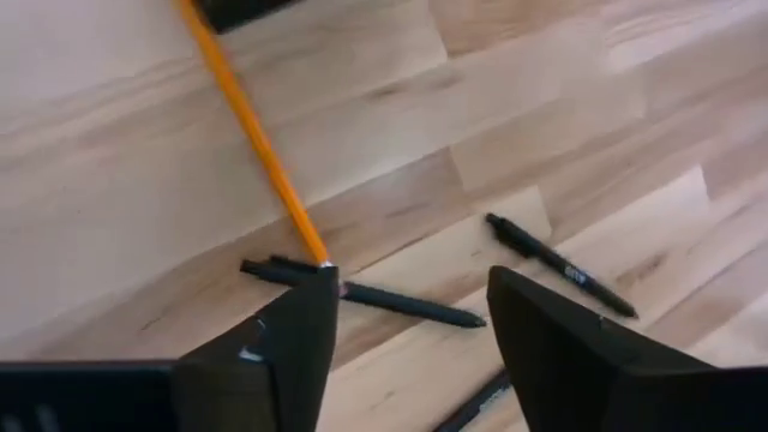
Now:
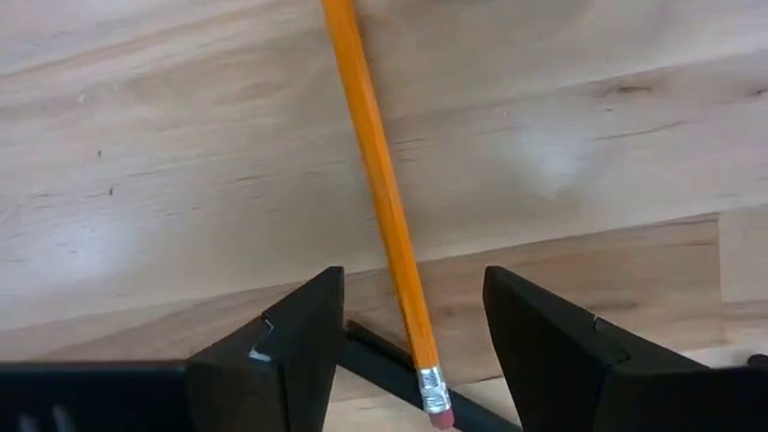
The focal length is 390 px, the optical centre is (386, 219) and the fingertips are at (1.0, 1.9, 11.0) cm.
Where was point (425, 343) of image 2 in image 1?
[321, 251]
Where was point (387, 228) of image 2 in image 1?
[281, 189]
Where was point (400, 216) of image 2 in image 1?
[286, 181]
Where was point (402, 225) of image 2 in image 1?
[289, 185]
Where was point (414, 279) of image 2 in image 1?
[305, 215]
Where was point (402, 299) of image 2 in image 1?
[302, 232]
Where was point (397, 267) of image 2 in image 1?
[294, 213]
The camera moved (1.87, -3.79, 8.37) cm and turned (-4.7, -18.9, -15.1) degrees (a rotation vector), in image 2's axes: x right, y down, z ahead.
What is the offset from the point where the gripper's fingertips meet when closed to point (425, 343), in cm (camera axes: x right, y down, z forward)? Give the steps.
In image 1: (321, 251)
Lens distortion: small
With the camera's turn undone = (321, 251) rotated by (4.7, 18.9, 15.1) degrees = (448, 218)
Parallax in y = 218 − 343 = -125 px
Pixels from centre = 218 − 219 = -1 px
Depth = (focal length × move down − pixels from centre × move ahead) / parallax = (390 × (-3.79) − (-1) × 8.37) / (-125) = (-1478.1 − (-8.37)) / (-125) = -1469.73 / (-125) = 11.8 cm
Right of the camera = (x − centre x) × depth / focal length = (425 − 386) × 11.8 / 390 = 1.2 cm
Down from the camera = (y − centre y) × depth / focal length = (343 − 219) × 11.8 / 390 = 3.8 cm
From the fingertips = (right, down, depth) − fingertips = (1.2, 3.8, 11.8) − (1.0, 1.9, 11.0) = (0.2, 1.9, 0.8) cm
Is that point where the fingertips would close? no
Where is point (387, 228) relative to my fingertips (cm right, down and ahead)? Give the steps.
In image 1: (281, 189)
Lens distortion: small
With the camera's turn undone = (281, 189) rotated by (4.7, 18.9, 15.1) degrees = (426, 149)
Parallax in y = 149 − 228 = -79 px
Pixels from centre = 149 − 219 = -70 px
Depth = (focal length × move down − pixels from centre × move ahead) / parallax = (390 × (-3.79) − (-70) × 8.37) / (-79) = (-1478.1 − (-585.9)) / (-79) = -892.2 / (-79) = 11.3 cm
Right of the camera = (x − centre x) × depth / focal length = (387 − 386) × 11.3 / 390 = 0.0 cm
Down from the camera = (y − centre y) × depth / focal length = (228 − 219) × 11.3 / 390 = 0.3 cm
From the fingertips = (right, down, depth) − fingertips = (0.0, 0.3, 11.3) − (1.0, 1.9, 11.0) = (-1.0, -1.6, 0.3) cm
Is that point where the fingertips would close? maybe
